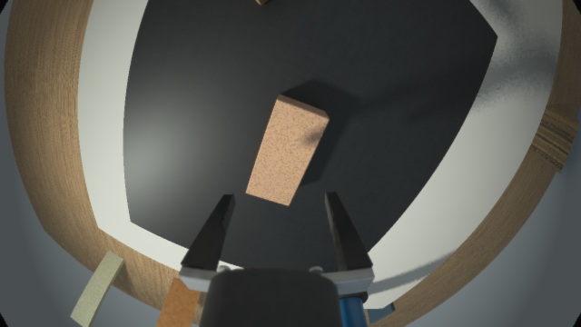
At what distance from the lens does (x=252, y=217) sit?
235mm

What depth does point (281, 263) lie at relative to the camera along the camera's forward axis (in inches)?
11.05

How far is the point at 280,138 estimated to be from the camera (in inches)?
6.31

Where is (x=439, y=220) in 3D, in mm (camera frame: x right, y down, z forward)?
(234, 89, 249)

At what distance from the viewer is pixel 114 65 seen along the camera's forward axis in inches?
5.74

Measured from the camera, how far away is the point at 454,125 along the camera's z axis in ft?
0.59

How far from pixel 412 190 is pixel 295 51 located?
0.20 metres

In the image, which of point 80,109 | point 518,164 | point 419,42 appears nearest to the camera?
point 419,42

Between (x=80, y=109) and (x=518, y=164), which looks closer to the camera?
(x=80, y=109)

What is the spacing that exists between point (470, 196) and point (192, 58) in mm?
411

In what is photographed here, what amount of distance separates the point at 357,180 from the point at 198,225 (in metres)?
0.21

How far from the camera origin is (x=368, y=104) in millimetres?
173

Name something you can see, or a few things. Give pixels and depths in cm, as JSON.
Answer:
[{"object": "box", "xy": [286, 150], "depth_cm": 16.5}]

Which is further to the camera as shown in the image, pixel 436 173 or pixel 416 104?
pixel 436 173

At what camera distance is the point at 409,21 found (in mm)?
132

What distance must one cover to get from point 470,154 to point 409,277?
11.18 inches

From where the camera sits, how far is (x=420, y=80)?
0.521 ft

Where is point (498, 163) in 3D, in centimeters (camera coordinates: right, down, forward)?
(33.4, -0.1, 20.2)
